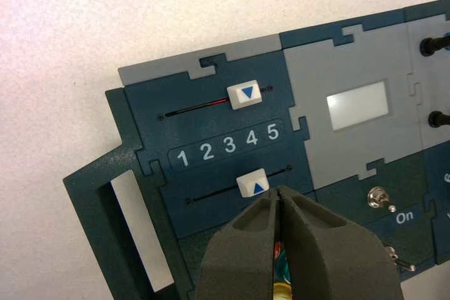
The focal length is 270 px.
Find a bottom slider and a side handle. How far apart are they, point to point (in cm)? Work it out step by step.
Bottom slider: pixel (253, 184), depth ~ 17.3 cm
Side handle: pixel (96, 207), depth ~ 15.7 cm
Difference across the image ~ 9.2 cm
Depth difference = 17.3 - 15.7 = 1.6 cm
Distance = sqrt(difference across the image**2 + depth difference**2) = sqrt(9.2**2 + 1.6**2) = 9.3 cm
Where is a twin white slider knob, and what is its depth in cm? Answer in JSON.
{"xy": [247, 95], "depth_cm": 15.7}
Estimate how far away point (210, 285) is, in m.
0.069
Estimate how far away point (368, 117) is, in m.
0.199
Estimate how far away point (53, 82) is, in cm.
21.5
